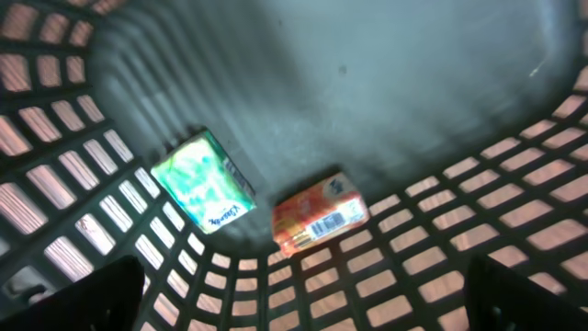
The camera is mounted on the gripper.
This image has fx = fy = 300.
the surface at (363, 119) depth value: 26 cm
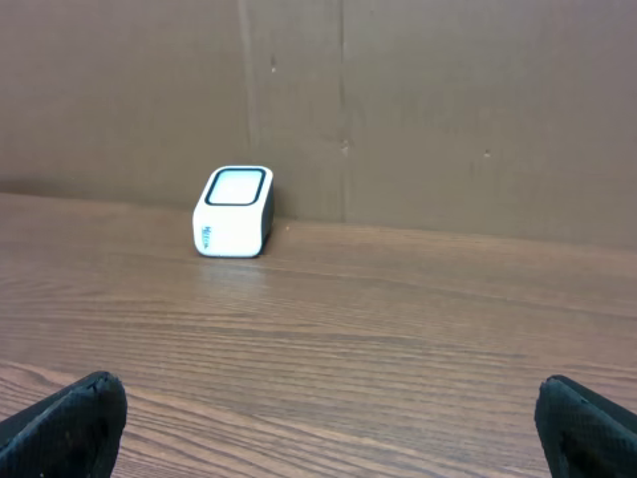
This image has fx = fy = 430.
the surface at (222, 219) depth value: 54 cm
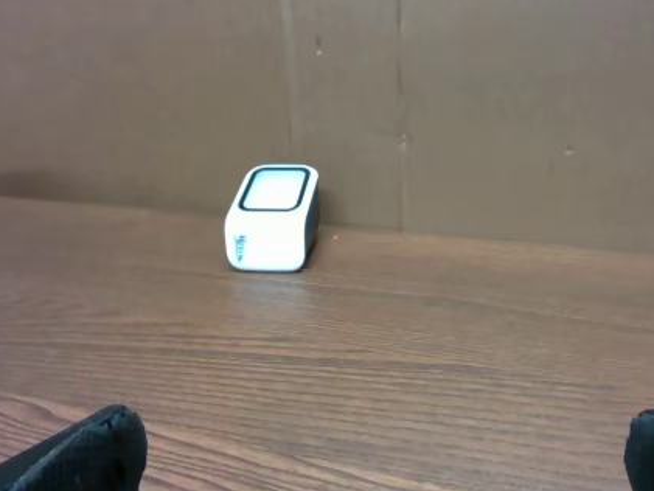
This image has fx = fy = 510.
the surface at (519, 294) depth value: 48 cm
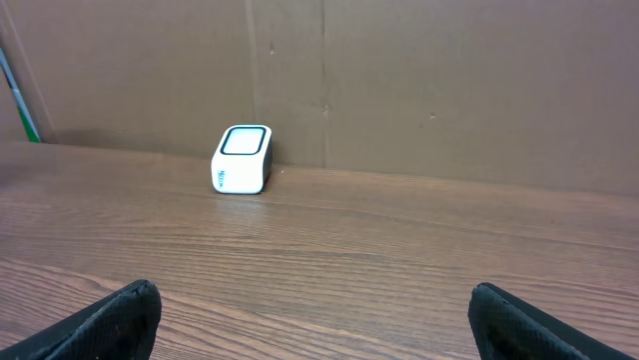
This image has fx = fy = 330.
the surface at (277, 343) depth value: 29 cm
